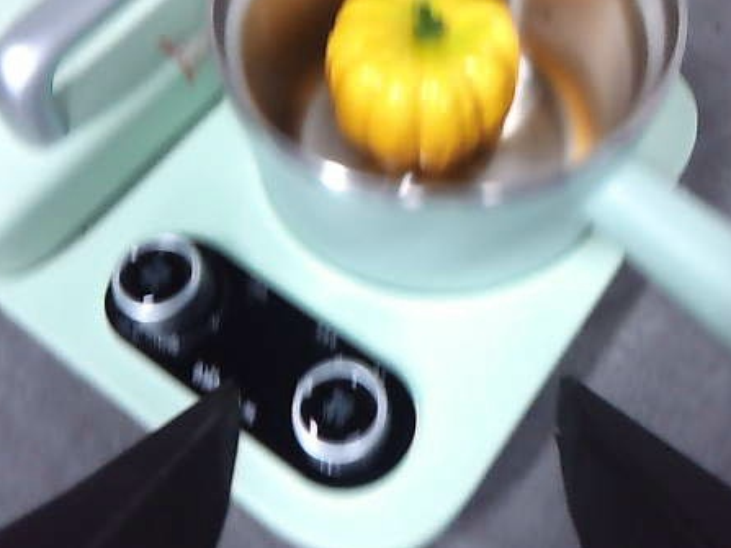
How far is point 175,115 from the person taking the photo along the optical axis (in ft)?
1.030

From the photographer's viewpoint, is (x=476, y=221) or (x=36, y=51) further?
(x=36, y=51)

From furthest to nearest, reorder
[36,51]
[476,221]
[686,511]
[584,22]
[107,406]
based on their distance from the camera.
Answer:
[107,406] → [584,22] → [36,51] → [476,221] → [686,511]

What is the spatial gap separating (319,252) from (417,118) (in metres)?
0.067

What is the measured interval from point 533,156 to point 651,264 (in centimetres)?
8.8

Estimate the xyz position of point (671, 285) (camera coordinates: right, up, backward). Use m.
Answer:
(0.097, -0.004, -0.231)

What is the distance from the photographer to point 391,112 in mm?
264

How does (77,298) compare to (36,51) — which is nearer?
(36,51)

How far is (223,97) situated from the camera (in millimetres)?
332

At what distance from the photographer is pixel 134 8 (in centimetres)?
29.9

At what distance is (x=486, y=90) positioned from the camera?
10.41 inches

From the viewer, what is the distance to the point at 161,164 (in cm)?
31.9

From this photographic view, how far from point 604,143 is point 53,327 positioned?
215 mm

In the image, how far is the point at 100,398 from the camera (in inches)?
13.37

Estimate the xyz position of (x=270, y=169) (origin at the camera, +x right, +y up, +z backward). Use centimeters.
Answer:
(-3.3, 3.6, -25.5)

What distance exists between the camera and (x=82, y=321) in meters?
0.292

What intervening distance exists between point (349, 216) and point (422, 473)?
0.310 ft
